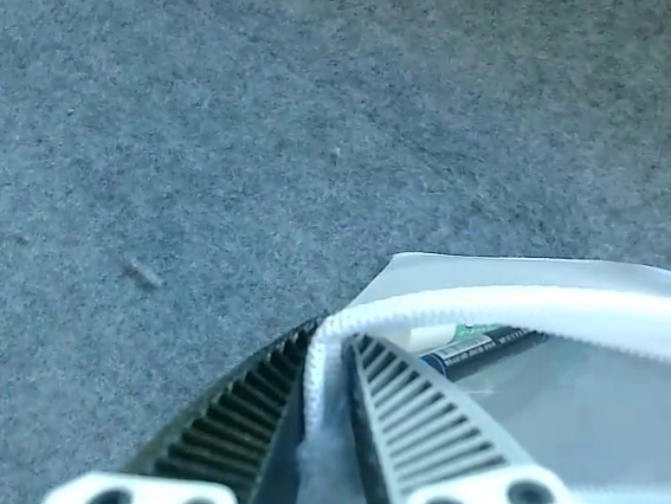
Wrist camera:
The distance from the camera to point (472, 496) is seven centimetres.
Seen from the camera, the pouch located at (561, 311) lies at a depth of ten centimetres.
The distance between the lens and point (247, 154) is thirty-three centimetres.
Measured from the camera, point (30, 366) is thirty centimetres away.
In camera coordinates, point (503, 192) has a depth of thirty-one centimetres.
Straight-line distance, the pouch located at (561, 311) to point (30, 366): thirty centimetres.
